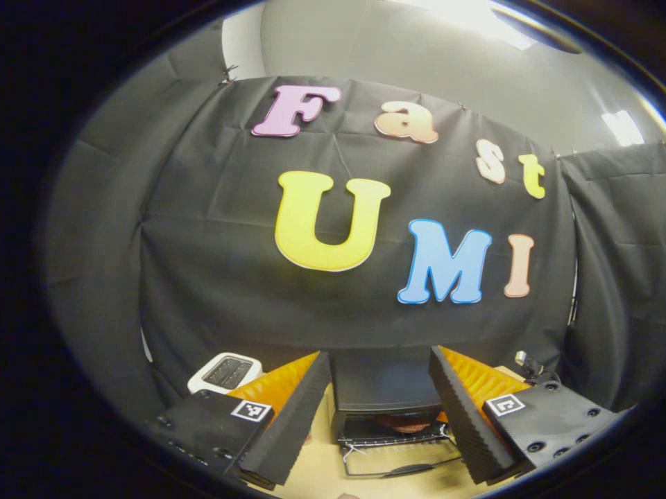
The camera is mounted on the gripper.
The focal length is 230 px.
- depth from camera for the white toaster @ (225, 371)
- Roughly 422 mm
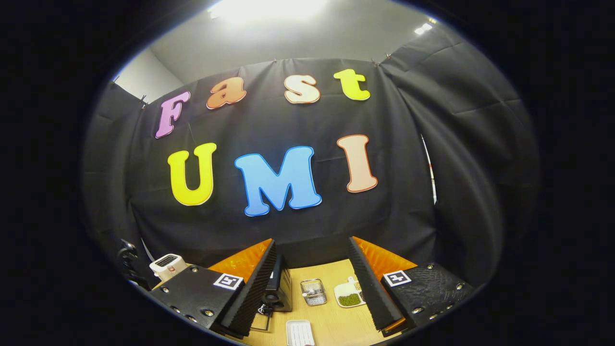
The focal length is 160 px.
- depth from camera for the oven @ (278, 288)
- Roughly 314 mm
